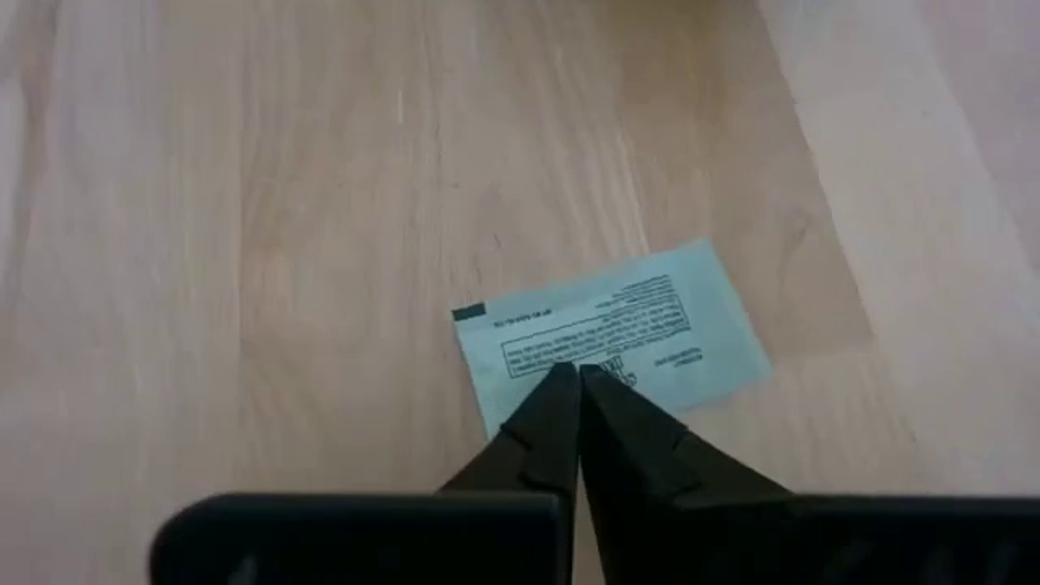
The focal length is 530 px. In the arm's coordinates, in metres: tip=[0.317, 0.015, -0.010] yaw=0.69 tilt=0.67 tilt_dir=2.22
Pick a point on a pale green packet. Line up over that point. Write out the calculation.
Pale green packet: at (610, 332)
Spot straight below the gripper: (572, 385)
Error right in the image ≈ 0.009 m
Error up in the image ≈ 0.012 m
Image right, in the arm's axes = (cos(yaw), sin(yaw)) = (cos(0.69), sin(0.69)) = (0.771, 0.637)
Image up, in the arm's axes = (-sin(yaw), cos(yaw)) = (-0.637, 0.771)
Move = error right × image right + error up × image up = 0.009 × (0.771, 0.637) + 0.012 × (-0.637, 0.771) = (-0.001, 0.015) m
New position = tip + move = (0.317, 0.015) + (-0.001, 0.015) = (0.316, 0.030) m
Length of the move = √((-0.001)² + 0.015²) = 0.015 m
Lined up to begin with (within 0.02 m)? 0.015 < 0.02, so yes
